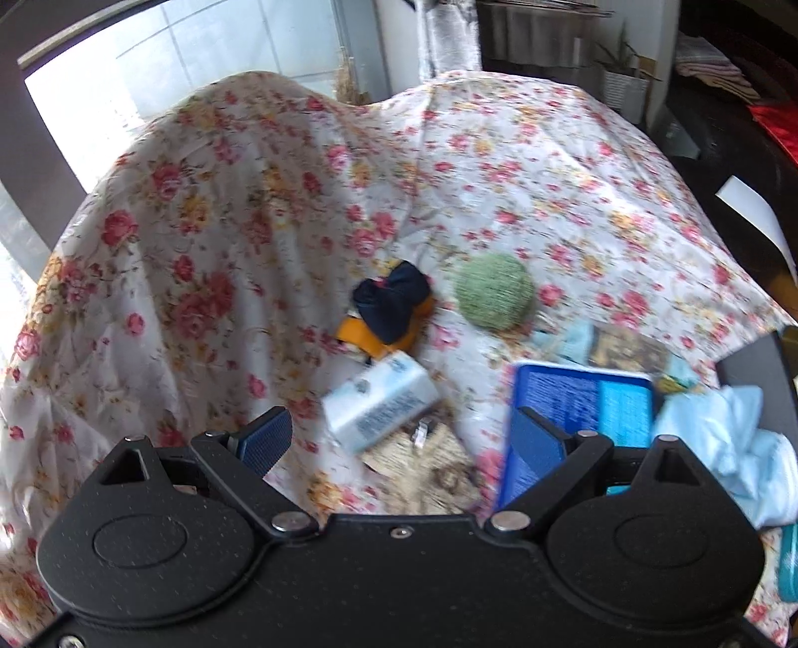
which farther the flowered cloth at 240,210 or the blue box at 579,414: the flowered cloth
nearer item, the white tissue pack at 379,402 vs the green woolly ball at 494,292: the white tissue pack
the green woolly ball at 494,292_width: 6.2 cm
